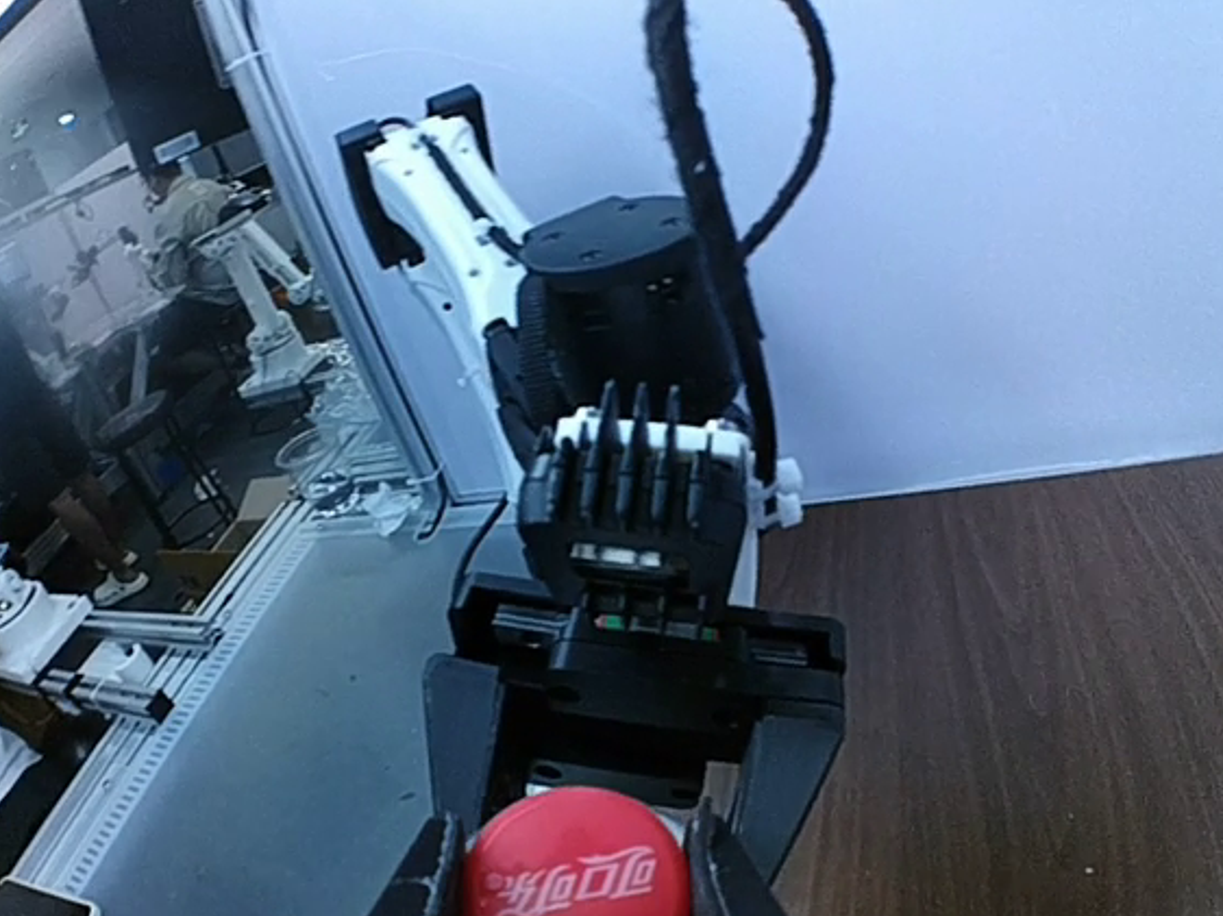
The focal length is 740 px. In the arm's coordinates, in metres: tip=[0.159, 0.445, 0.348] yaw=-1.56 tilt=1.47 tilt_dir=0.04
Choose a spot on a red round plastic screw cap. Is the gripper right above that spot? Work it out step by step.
Red round plastic screw cap: at (575, 886)
Spot straight below the gripper: (573, 856)
Offset right in the image ≈ 0.003 m
Offset up in the image ≈ -0.010 m
Image right, in the arm's axes = (cos(yaw), sin(yaw)) = (cos(-1.56), sin(-1.56)) = (0.011, -1.000)
Image up, in the arm's axes = (-sin(yaw), cos(yaw)) = (1.000, 0.011)
Move = offset right × image right + offset up × image up = 0.003 × (0.011, -1.000) + (-0.010) × (1.000, 0.011) = (-0.010, -0.003) m
Goal = tip + move = (0.159, 0.445) + (-0.010, -0.003) = (0.149, 0.442) m
Distance to move = √((-0.010)² + (-0.003)²) = 0.010 m
Lined up (within 0.02 m)? 0.010 < 0.02, so yes
